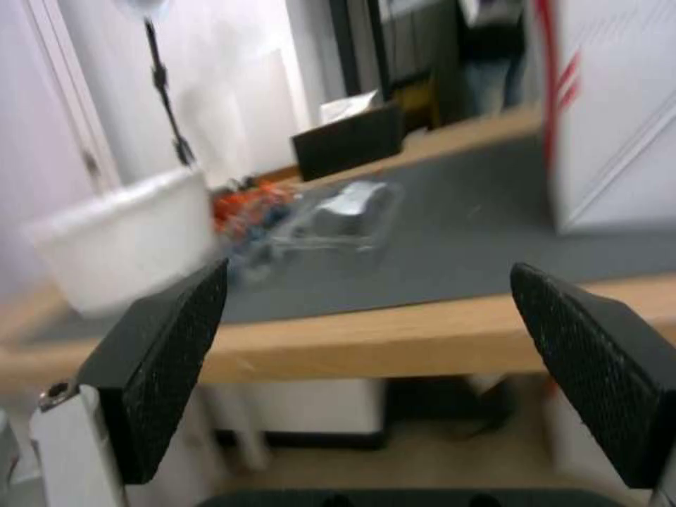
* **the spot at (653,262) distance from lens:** 8.0 inches
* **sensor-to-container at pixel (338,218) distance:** 14.3 inches
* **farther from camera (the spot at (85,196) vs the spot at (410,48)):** the spot at (410,48)
